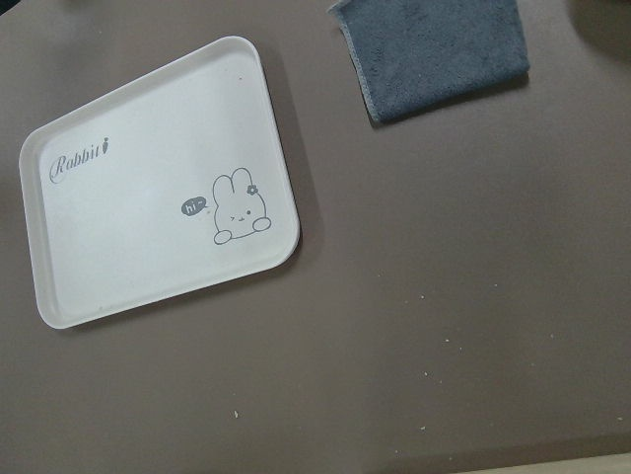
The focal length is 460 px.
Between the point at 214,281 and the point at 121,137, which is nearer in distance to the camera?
the point at 214,281

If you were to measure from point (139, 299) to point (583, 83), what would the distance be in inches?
16.60

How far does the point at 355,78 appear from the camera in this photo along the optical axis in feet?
1.275

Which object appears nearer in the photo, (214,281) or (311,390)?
(311,390)

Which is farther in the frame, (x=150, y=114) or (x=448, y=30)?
(x=150, y=114)

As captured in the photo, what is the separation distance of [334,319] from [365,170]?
12.6cm

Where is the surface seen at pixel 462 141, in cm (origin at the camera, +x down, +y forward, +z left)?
(-7.3, 35.3, -11.3)

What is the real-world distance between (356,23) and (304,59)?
55 millimetres

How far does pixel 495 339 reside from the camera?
334 millimetres

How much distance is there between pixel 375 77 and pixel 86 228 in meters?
0.333

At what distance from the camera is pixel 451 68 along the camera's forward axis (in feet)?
1.153

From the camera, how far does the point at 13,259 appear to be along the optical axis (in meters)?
0.518

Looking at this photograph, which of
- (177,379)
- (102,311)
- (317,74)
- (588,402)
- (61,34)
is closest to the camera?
(588,402)

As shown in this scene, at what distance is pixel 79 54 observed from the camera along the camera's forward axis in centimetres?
50.7

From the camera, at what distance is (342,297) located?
37.7 centimetres

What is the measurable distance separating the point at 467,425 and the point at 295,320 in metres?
0.156

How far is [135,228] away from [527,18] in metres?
0.392

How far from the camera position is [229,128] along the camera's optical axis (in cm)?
42.8

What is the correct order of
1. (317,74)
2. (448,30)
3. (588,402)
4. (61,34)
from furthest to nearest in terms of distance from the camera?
1. (61,34)
2. (317,74)
3. (448,30)
4. (588,402)

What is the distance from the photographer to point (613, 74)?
320mm

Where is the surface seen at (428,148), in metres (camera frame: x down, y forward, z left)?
(-0.069, 0.362, -0.089)

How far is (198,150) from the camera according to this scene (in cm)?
43.8

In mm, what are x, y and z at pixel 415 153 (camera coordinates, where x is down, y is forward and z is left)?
(-66, 365, -79)
